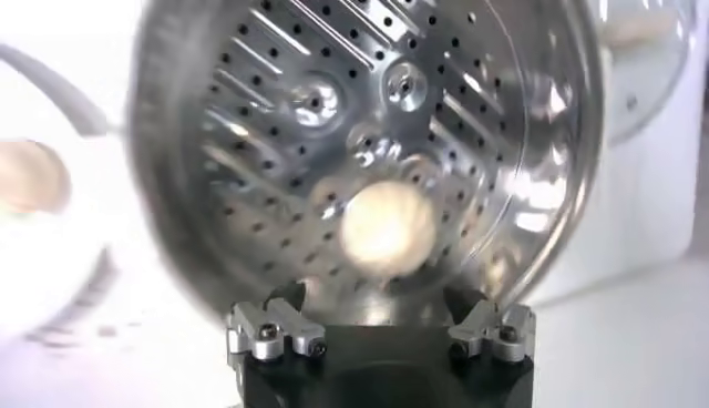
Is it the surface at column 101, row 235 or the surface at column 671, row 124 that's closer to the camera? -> the surface at column 101, row 235
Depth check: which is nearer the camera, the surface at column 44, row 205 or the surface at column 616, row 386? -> The nearer one is the surface at column 44, row 205.
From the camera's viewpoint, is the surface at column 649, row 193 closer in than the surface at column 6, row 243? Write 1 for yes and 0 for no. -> 0
